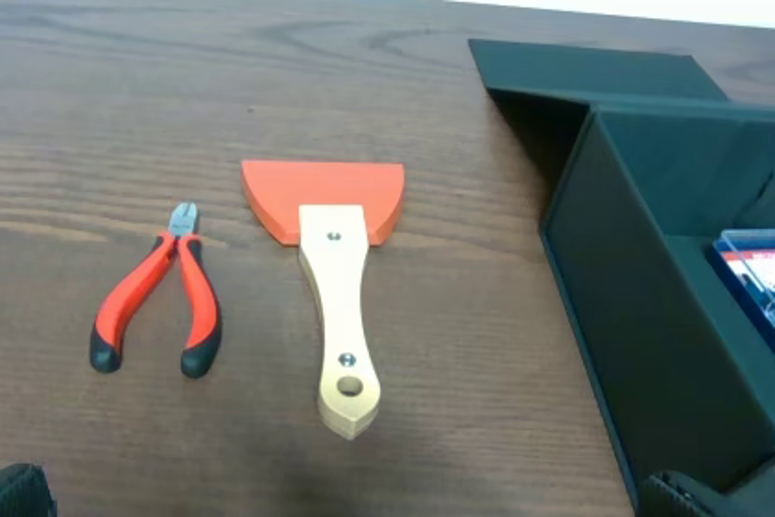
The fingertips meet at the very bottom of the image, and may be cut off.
the pliers lateral side vs the fingertips: left
the box at x=681, y=165 lateral side vs the fingertips: right
remaining gripper advance to the box at x=681, y=165 (inches): 9.3
the pliers ahead of fingertips along the gripper's pointing direction (inches): 8.3
